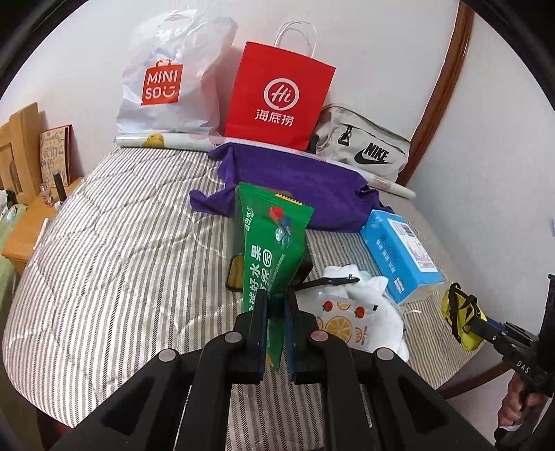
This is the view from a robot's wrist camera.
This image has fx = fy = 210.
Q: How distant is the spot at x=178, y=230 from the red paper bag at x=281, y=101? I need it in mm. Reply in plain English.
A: The straight-line distance between the red paper bag at x=281, y=101 and the spot at x=178, y=230 is 396 mm.
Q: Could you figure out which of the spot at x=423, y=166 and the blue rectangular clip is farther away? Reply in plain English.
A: There isn't a blue rectangular clip in this view.
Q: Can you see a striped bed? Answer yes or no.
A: yes
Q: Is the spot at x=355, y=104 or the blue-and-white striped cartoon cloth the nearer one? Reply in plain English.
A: This photo doesn't show any blue-and-white striped cartoon cloth.
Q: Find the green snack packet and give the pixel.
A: x=274, y=250
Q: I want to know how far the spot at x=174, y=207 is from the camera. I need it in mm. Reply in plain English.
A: Looking through the camera, the spot at x=174, y=207 is about 291 mm away.
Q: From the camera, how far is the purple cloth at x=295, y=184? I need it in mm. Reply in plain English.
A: Measured from the camera, the purple cloth at x=295, y=184 is 425 mm away.
